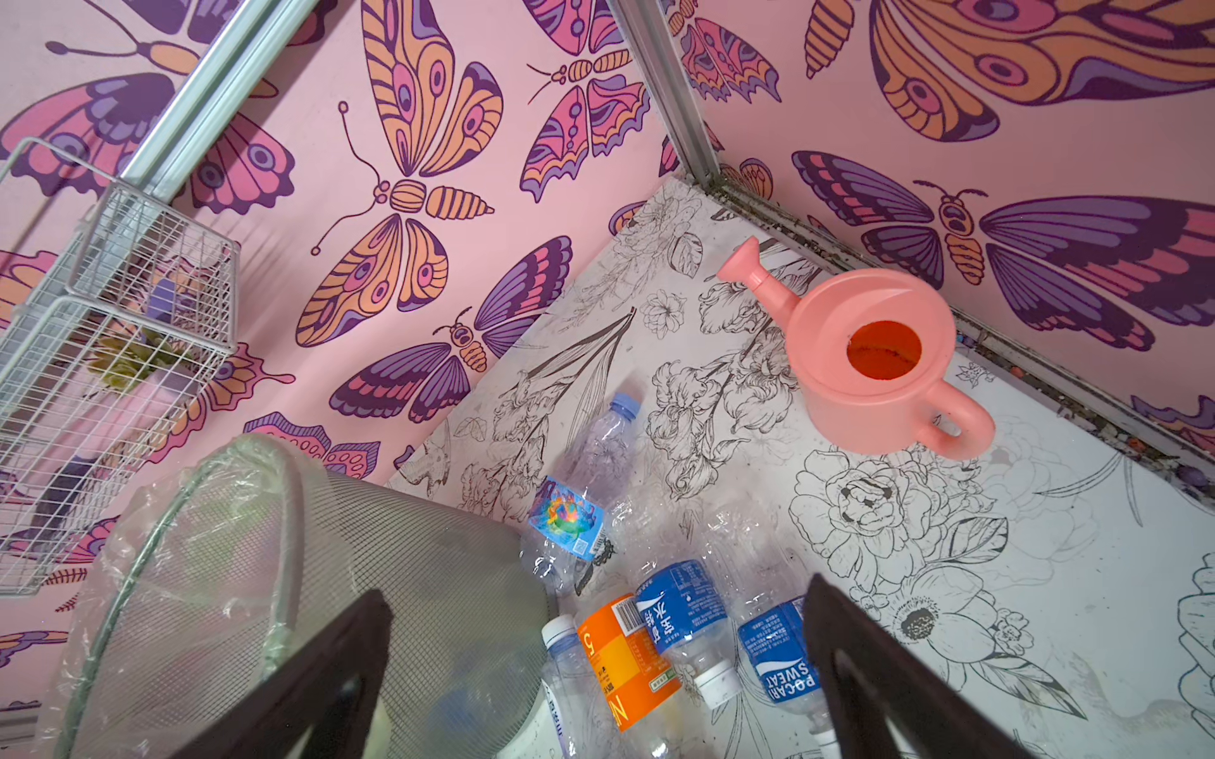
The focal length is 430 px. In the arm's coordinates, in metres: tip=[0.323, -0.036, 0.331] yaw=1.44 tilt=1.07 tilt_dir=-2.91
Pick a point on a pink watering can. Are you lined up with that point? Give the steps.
Pink watering can: at (871, 333)
Going straight down, the gripper lands at: (823, 621)
Gap right in the image ≈ 0.081 m
Gap up in the image ≈ 0.159 m
Image right, in the arm's axes = (cos(yaw), sin(yaw)) = (cos(1.44), sin(1.44)) = (0.130, 0.991)
Image up, in the arm's axes = (-sin(yaw), cos(yaw)) = (-0.991, 0.130)
Move = gap right × image right + gap up × image up = 0.081 × (0.130, 0.991) + 0.159 × (-0.991, 0.130) = (-0.147, 0.101) m
New position = tip + move = (0.323, -0.036) + (-0.147, 0.101) = (0.176, 0.065) m
Length of the move = √((-0.147)² + 0.101²) = 0.178 m
Lined up (within 0.02 m)? 0.178 ≥ 0.02, so no
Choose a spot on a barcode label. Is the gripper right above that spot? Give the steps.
Barcode label: at (626, 612)
Going straight down, the gripper lands at: (823, 621)
Gap right in the image ≈ -0.143 m
Gap up in the image ≈ 0.005 m
Image right, in the arm's axes = (cos(yaw), sin(yaw)) = (cos(1.44), sin(1.44)) = (0.130, 0.991)
Image up, in the arm's axes = (-sin(yaw), cos(yaw)) = (-0.991, 0.130)
Move = gap right × image right + gap up × image up = -0.143 × (0.130, 0.991) + 0.005 × (-0.991, 0.130) = (-0.024, -0.141) m
New position = tip + move = (0.323, -0.036) + (-0.024, -0.141) = (0.299, -0.177) m
Length of the move = √((-0.024)² + (-0.141)²) = 0.143 m
Lined up (within 0.02 m)? 0.143 ≥ 0.02, so no
